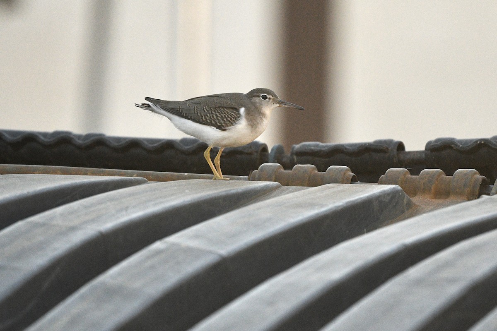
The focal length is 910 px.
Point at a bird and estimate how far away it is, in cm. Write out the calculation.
Position in the image: (221, 119)
Edge pixels: (136, 106), (303, 109)
Span in pixels = sqrt((303 - 136)**2 + (109 - 106)**2) = 167 px
Actual span ~ 18.0 cm
Distance from the camera = focal length * actual span / span in pixels = 910 * 18.0 / 167 = 98.1 cm
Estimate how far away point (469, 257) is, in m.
0.556
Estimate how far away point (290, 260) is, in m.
0.599
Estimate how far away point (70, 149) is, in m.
0.898
